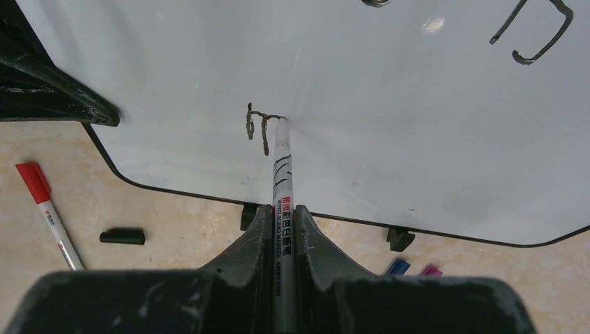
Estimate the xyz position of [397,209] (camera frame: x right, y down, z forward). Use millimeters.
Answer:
(91, 36, 268)

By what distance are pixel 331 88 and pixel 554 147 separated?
5.73 inches

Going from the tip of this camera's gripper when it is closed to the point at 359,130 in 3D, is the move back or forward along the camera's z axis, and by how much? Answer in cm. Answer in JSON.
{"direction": "forward", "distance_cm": 4.0}

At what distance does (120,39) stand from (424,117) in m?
0.169

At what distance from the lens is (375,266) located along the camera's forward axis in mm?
324

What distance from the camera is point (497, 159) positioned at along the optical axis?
200mm

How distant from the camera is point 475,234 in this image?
29.3 cm

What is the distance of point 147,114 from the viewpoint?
7.69 inches

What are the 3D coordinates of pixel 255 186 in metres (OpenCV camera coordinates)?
(-0.034, 0.015, 0.258)

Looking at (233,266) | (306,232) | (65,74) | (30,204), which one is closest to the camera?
(233,266)

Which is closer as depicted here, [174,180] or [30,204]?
[174,180]

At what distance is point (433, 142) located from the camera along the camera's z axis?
0.192 meters

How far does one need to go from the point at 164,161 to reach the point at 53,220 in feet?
0.502

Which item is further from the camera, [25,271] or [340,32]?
[25,271]

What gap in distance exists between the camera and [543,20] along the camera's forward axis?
12.4cm

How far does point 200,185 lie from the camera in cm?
26.5

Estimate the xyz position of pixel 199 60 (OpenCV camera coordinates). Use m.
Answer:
(-0.050, -0.057, 0.157)

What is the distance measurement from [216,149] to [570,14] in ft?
0.662

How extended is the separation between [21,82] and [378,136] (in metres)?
0.210

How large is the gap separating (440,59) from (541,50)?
0.043 meters

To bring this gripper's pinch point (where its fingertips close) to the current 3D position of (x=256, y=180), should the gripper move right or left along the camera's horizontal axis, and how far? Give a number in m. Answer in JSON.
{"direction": "left", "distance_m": 0.028}

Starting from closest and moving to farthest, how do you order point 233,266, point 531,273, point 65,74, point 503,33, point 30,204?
point 233,266
point 503,33
point 65,74
point 30,204
point 531,273

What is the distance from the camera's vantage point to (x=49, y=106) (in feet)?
0.592

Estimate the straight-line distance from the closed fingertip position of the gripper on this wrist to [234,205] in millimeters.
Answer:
169

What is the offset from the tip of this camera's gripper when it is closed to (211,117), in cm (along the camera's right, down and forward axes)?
(-5.0, -5.3, 4.4)

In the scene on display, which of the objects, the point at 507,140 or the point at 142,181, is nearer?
the point at 507,140

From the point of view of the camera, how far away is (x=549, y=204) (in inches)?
9.45
